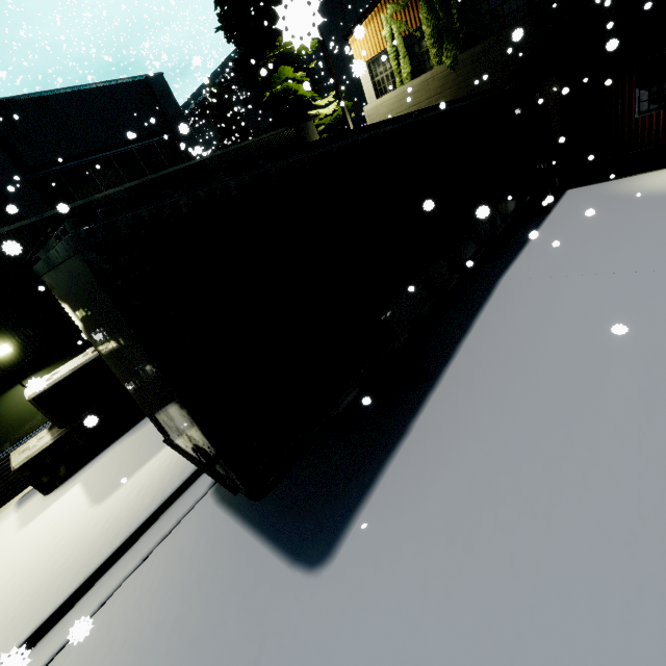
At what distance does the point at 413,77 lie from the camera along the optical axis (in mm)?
13859

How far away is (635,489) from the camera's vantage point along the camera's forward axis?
3.37m

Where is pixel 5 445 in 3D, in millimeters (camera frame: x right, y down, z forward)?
(-7433, 2564, 7562)

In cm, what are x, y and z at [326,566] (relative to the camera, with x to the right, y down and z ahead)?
(-8, 275, 392)

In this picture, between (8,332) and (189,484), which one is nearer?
(189,484)

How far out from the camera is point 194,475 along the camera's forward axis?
5926mm

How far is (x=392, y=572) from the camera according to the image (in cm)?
359

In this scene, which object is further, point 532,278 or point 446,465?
point 532,278

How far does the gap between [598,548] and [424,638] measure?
71.7 inches

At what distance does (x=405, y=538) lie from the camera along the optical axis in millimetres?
3828

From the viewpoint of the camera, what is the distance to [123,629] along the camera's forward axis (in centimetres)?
426

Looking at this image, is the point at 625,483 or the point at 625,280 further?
the point at 625,280

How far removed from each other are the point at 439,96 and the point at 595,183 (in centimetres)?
682

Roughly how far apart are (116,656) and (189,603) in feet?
3.16

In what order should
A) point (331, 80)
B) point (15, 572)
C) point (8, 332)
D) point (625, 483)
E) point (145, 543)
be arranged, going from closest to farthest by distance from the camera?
point (625, 483)
point (145, 543)
point (15, 572)
point (8, 332)
point (331, 80)

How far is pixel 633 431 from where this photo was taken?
12.6 feet

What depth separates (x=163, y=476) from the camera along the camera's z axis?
6.12m

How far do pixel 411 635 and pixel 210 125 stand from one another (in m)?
53.4

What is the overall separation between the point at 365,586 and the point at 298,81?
19.4m

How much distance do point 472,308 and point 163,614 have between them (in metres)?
7.26

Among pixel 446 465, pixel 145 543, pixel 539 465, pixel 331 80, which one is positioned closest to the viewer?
pixel 539 465

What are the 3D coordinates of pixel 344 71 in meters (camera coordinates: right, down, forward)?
(1.08, -23.59, 30.02)

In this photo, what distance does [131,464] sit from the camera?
22.5 ft
